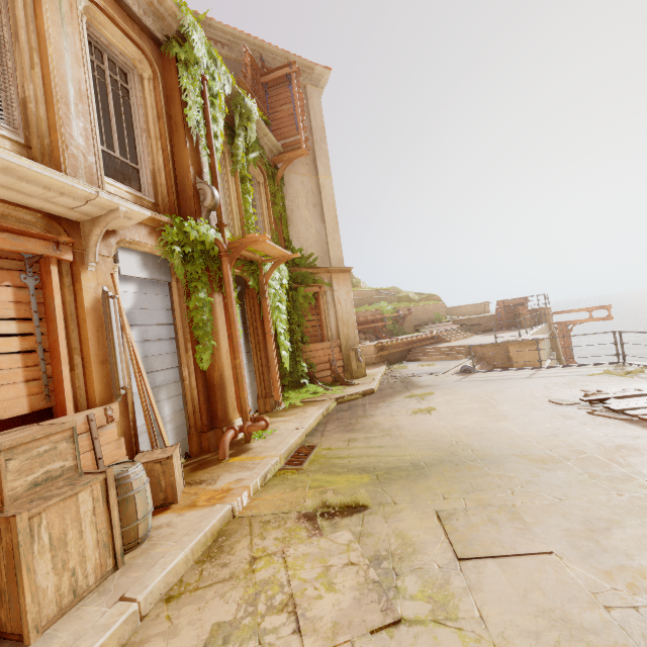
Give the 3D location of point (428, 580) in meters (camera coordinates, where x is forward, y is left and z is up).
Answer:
(2.77, -0.90, -2.20)

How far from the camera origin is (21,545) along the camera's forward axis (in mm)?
2504

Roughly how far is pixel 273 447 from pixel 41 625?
3844mm

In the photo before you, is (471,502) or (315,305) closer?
(471,502)

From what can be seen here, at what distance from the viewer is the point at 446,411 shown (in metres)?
7.48

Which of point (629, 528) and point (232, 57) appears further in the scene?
point (232, 57)

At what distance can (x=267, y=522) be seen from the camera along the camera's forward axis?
3.98 meters

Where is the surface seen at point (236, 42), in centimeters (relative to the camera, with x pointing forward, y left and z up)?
(1153, 312, 1000)

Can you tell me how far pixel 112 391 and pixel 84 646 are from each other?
2.92 m

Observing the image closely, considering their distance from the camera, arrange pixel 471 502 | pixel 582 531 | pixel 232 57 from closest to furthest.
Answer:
pixel 582 531, pixel 471 502, pixel 232 57

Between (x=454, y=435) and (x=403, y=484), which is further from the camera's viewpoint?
(x=454, y=435)

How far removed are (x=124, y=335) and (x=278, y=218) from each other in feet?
26.3

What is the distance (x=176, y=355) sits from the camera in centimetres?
630

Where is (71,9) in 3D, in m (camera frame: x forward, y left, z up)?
(4.89, 3.81, 4.75)

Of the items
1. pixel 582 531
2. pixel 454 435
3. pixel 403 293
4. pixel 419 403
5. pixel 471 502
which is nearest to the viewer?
pixel 582 531

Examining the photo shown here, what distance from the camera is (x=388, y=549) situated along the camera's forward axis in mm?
3221

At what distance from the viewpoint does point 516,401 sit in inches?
296

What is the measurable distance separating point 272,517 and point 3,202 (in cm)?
485

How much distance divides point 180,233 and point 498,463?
21.9 ft

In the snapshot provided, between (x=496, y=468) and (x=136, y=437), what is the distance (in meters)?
5.38

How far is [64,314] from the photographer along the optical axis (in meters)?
4.29

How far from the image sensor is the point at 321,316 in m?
12.6

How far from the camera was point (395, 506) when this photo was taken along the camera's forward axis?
12.9 feet
